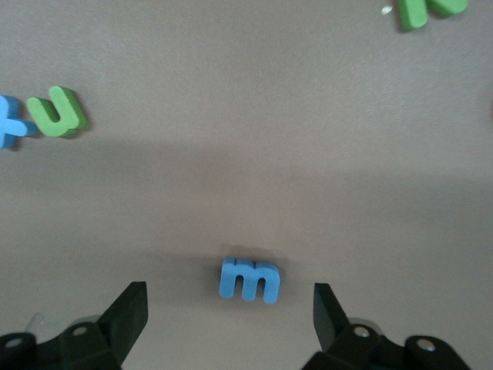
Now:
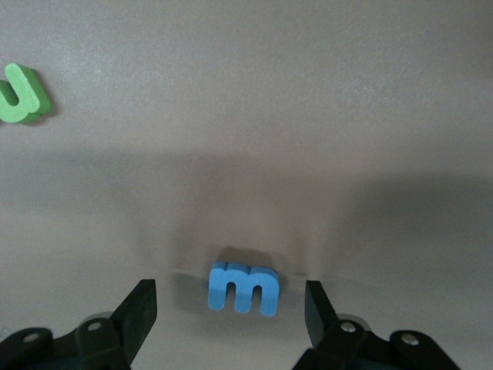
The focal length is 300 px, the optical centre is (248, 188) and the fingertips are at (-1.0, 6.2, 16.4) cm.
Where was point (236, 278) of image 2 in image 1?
[243, 272]
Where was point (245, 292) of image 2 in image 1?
[251, 284]
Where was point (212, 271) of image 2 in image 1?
[224, 266]
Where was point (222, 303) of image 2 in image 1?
[231, 292]
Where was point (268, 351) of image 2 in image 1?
[268, 333]
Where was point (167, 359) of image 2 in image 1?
[181, 338]
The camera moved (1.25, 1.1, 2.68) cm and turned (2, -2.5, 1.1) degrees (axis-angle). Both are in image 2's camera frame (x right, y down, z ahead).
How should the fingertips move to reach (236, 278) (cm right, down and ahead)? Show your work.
Same point in image 1: (243, 272)
Lens distortion: small
Corrected for the turn = (243, 272) rotated by (-2, 2.5, -1.1) degrees = (258, 283)
Parallax in x = 258 - 236 = 22 px
Pixels from centre = 258 - 248 = 10 px
Depth = (focal length * move right - pixels from centre * move ahead) / parallax = (300 * 1.25 - 10 * 2.68) / 22 = (375 - 26.8) / 22 = 348.2 / 22 = 15.8 cm
Right of the camera = (x - centre x) * depth / focal length = (236 - 248) * 15.8 / 300 = -0.6 cm
Down from the camera = (y - centre y) * depth / focal length = (278 - 188) * 15.8 / 300 = 4.7 cm
From the fingertips = (right, down, depth) - fingertips = (-0.6, 4.7, 15.8) - (-1.0, 6.2, 16.4) = (0.4, -1.5, -0.6) cm
Between the fingers? maybe
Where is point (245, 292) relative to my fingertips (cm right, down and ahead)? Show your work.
Same point in image 1: (251, 284)
Lens distortion: small
Corrected for the turn = (251, 284) rotated by (-2, 2.5, -1.1) degrees = (266, 296)
Parallax in x = 266 - 245 = 21 px
Pixels from centre = 266 - 248 = 18 px
Depth = (focal length * move right - pixels from centre * move ahead) / parallax = (300 * 1.25 - 18 * 2.68) / 21 = (375 - 48.24) / 21 = 326.76 / 21 = 15.6 cm
Right of the camera = (x - centre x) * depth / focal length = (245 - 248) * 15.6 / 300 = -0.2 cm
Down from the camera = (y - centre y) * depth / focal length = (292 - 188) * 15.6 / 300 = 5.4 cm
From the fingertips = (right, down, depth) - fingertips = (-0.2, 5.4, 15.6) - (-1.0, 6.2, 16.4) = (0.8, -0.8, -0.8) cm
Between the fingers? yes
